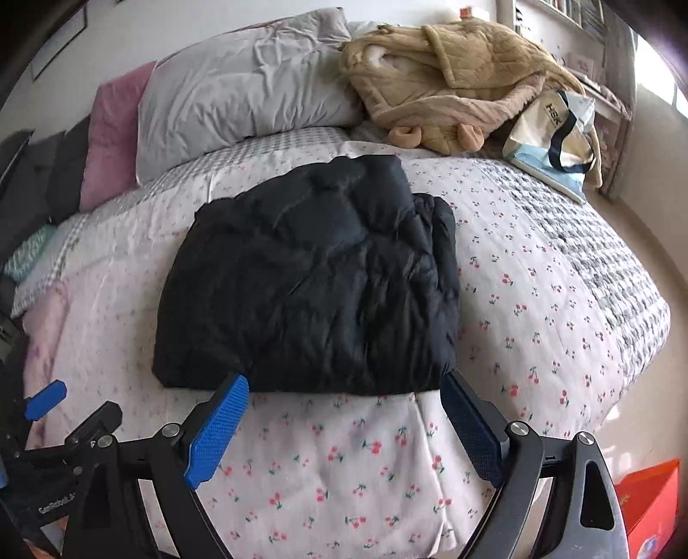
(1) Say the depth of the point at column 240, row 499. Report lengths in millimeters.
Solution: The point at column 240, row 499 sits about 193 mm away.
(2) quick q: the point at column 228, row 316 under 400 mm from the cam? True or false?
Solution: True
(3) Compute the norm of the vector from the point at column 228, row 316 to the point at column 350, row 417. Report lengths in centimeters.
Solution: I'd say 14.8 cm.
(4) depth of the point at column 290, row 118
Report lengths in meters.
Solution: Looks like 0.663 m.
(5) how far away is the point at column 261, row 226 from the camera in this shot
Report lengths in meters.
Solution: About 0.249 m.
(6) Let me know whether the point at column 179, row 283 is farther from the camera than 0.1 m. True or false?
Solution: True
